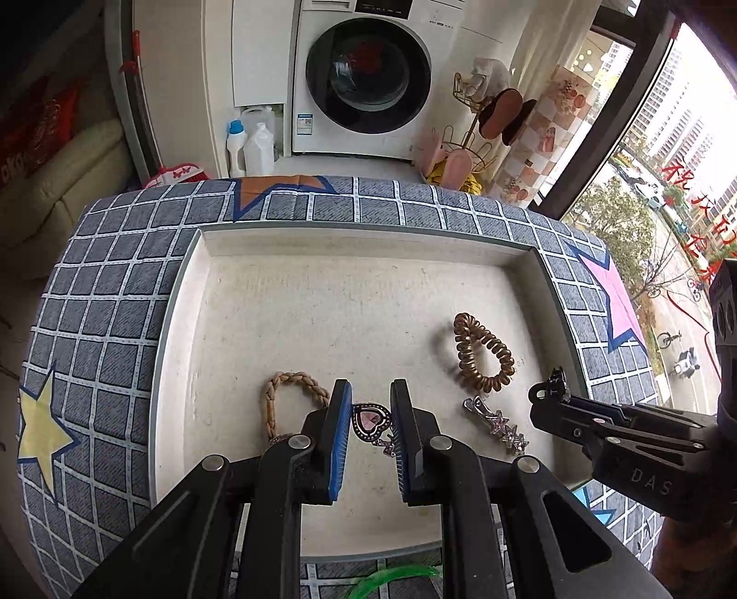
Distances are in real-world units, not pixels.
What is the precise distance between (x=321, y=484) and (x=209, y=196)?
0.28m

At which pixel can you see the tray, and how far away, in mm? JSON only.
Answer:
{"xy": [369, 232], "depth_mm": 209}

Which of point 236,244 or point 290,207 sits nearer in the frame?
point 236,244

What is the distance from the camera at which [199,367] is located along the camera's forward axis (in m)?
0.17

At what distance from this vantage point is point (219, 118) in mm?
757

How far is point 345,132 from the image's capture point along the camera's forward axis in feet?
3.53

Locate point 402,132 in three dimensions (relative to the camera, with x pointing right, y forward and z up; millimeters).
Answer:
(141, 1098, 833)

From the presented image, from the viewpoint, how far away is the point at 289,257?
0.22 m

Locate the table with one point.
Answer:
(115, 300)

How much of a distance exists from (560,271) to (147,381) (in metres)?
0.41

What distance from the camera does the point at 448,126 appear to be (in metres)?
1.09

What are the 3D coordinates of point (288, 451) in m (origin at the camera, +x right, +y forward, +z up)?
(-0.023, 0.069, -0.037)

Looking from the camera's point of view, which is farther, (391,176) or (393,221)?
(391,176)

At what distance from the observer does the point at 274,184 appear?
253 mm

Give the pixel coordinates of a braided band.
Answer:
(286,401)

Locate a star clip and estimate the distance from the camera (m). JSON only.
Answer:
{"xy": [498, 426], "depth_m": 0.169}

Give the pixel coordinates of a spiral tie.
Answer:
[484,353]

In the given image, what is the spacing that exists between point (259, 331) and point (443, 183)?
118.5 cm

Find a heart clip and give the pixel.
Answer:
(371, 422)

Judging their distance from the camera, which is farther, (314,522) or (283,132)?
(283,132)

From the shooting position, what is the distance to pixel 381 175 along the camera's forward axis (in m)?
1.20

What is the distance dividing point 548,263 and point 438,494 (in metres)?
0.30

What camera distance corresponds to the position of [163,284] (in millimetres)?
190
